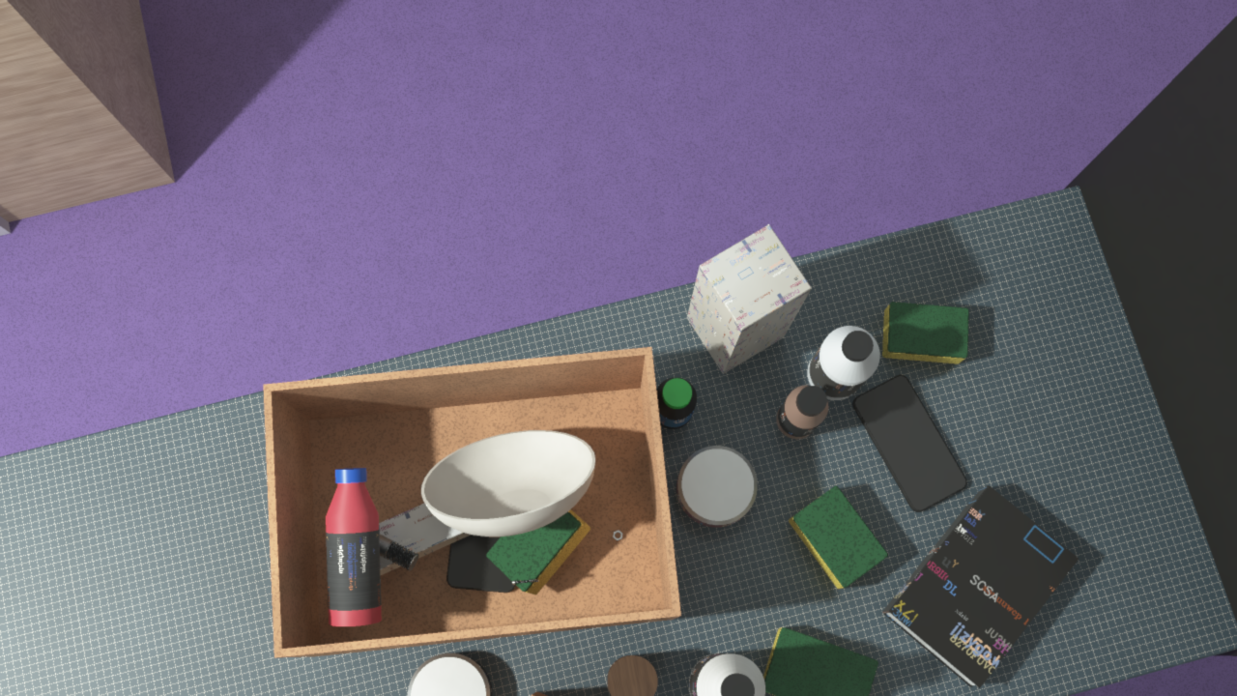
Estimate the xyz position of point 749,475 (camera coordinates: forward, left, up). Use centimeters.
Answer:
(138.5, -13.9, -13.5)

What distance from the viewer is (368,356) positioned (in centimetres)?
226.3

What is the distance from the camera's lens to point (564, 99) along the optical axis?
2375 millimetres

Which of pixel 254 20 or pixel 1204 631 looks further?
pixel 254 20

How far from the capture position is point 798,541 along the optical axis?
55.28 inches

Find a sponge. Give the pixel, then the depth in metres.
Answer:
[838, 537], 1.366 metres

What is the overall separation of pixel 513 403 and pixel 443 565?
0.191 meters

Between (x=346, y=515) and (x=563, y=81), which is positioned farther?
(x=563, y=81)

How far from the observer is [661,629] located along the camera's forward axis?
4.533 feet

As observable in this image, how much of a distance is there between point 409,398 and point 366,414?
8.3 cm

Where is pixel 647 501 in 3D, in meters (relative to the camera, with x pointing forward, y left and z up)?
(1.409, -0.032, -0.166)

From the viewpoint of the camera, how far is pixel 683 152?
7.721ft

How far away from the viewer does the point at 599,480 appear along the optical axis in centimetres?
141.4

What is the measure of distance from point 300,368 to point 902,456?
1.206 meters

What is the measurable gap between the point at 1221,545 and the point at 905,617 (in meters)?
0.350

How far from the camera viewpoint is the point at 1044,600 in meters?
1.359

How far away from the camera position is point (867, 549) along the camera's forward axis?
1.364 m
